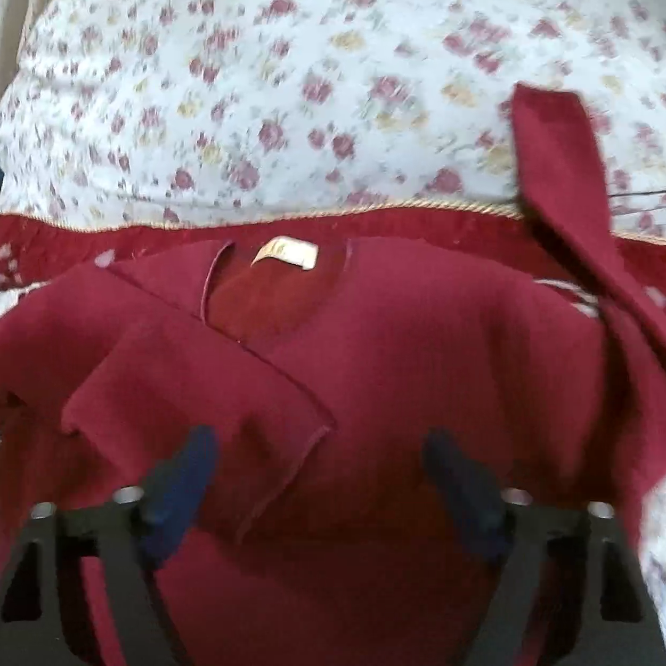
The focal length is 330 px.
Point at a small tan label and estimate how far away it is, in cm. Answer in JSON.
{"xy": [300, 253], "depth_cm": 21.9}
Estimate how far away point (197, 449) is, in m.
0.091
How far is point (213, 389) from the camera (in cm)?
16.0
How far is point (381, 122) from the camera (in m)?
0.224
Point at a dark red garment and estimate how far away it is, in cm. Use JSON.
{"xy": [324, 554], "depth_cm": 11.0}
